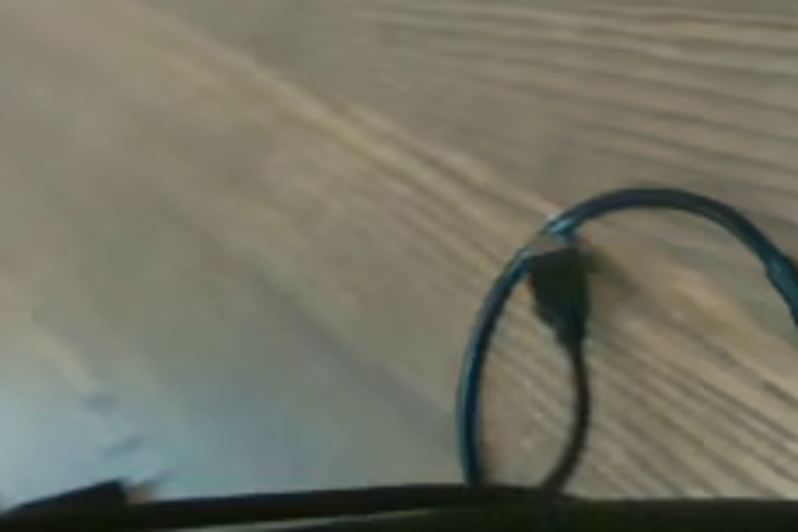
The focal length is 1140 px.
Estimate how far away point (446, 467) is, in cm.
34.3
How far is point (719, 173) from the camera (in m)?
0.294
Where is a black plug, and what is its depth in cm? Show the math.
Pixel: (554, 257)
Edges: (558, 236), (558, 337)
Size in pixels = 337 - 236 = 101 px
Real size ≈ 2.9 cm
Depth = focal length · real size / size in pixels = 1140 · 2.9 / 101 = 32.7 cm
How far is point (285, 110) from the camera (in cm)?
44.5
